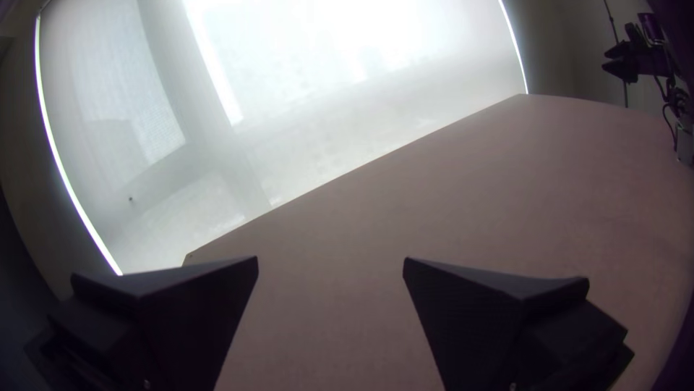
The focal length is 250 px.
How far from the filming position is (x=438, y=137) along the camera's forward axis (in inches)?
19.51

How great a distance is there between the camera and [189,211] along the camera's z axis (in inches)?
24.17

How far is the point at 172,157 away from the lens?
55.6 centimetres

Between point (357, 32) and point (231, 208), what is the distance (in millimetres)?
607

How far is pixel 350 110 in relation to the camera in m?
0.659

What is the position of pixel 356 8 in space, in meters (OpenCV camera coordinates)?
(0.076, -0.550, 0.558)

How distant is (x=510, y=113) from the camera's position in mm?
482

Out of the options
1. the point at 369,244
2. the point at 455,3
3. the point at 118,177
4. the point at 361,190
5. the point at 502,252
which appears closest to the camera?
the point at 502,252

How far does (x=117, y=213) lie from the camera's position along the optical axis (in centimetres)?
54.0

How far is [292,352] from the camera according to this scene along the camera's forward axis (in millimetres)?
186

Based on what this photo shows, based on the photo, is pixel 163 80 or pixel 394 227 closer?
pixel 394 227

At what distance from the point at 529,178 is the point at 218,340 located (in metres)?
0.370

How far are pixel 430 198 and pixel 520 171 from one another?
14.8 centimetres

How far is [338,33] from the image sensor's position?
575 mm

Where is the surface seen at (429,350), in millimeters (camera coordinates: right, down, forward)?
(72, 108, 147)

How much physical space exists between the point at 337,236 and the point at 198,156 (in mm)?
464

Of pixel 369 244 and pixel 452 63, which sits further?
pixel 452 63

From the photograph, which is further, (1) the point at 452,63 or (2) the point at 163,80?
(1) the point at 452,63

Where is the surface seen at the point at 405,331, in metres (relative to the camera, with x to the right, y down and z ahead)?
(0.059, 0.103, 0.170)

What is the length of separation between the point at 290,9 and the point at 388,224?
0.606m

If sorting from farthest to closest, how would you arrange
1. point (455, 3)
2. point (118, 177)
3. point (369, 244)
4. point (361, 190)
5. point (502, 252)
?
point (455, 3) > point (118, 177) > point (361, 190) > point (369, 244) > point (502, 252)

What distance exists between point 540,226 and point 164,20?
33.96 inches

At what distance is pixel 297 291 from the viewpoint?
25.5cm
